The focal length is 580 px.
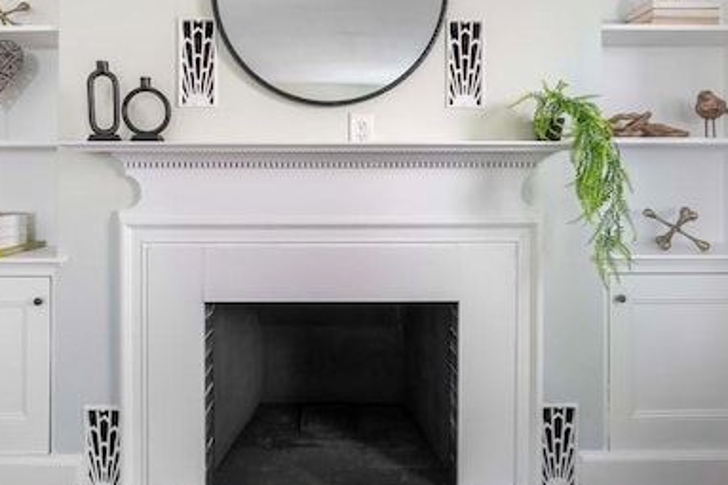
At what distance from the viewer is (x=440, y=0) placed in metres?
2.04

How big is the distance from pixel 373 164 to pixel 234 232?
0.55m

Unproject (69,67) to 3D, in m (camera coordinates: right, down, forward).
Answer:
(-1.07, -0.64, 2.01)

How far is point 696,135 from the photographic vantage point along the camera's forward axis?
8.04 ft

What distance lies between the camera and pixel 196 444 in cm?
212

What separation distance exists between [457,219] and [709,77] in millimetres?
1310

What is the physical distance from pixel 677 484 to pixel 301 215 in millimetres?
1685

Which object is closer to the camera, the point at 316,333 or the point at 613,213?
the point at 613,213

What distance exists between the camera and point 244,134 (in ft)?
6.80

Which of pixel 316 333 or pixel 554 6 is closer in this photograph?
pixel 554 6

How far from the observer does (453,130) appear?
6.95ft

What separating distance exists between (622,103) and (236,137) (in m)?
1.59

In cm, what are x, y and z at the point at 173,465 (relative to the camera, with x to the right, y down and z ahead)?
(-68, 78, 212)

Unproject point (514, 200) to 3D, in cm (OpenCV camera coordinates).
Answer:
(53, -16, 209)

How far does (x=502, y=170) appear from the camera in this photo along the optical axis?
2067 mm

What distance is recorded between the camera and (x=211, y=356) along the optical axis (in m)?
2.19

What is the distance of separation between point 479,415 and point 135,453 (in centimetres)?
123

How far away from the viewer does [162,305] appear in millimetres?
2070

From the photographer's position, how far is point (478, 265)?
2.11 meters

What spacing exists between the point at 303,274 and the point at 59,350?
36.9 inches
